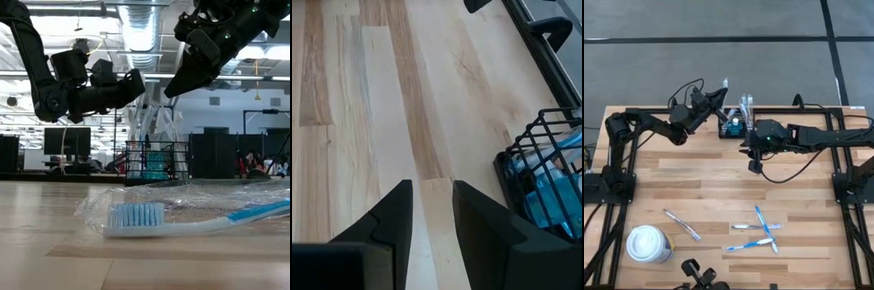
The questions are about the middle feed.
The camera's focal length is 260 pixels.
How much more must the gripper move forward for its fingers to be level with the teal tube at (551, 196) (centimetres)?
11 centimetres
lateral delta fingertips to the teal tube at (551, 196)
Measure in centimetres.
right by 12 centimetres
